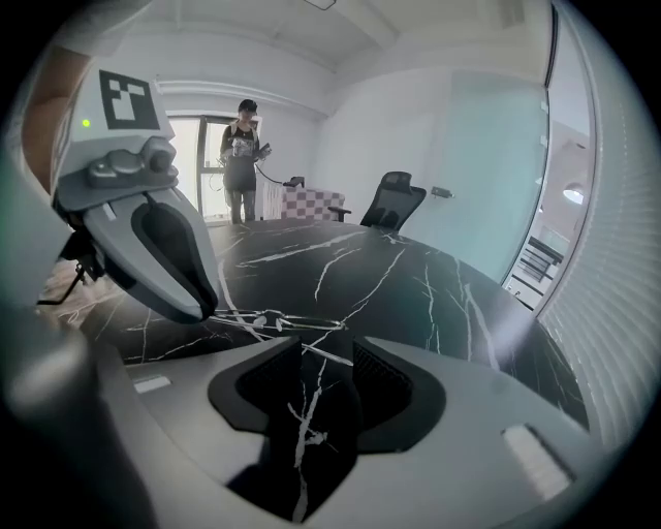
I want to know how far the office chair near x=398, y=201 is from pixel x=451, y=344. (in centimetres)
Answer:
about 134.8 cm
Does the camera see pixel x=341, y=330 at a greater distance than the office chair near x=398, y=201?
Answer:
nope
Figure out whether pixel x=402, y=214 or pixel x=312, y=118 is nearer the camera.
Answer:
pixel x=402, y=214
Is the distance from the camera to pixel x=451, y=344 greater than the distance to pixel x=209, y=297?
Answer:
yep
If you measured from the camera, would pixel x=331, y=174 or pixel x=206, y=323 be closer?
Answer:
pixel x=206, y=323
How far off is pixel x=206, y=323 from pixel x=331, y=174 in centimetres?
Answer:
about 257.3 cm
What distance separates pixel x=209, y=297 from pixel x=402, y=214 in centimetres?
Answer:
about 137.2 cm
